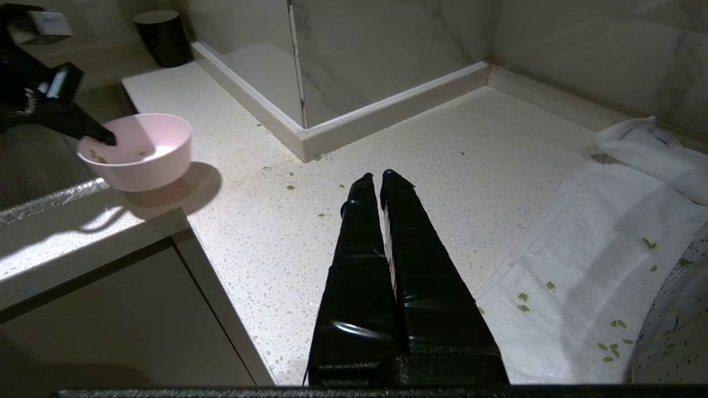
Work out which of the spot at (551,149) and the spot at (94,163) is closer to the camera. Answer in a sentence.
The spot at (94,163) is nearer.
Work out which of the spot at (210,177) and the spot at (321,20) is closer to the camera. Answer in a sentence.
The spot at (321,20) is nearer.
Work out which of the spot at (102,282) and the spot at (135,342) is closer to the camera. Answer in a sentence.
The spot at (102,282) is nearer.
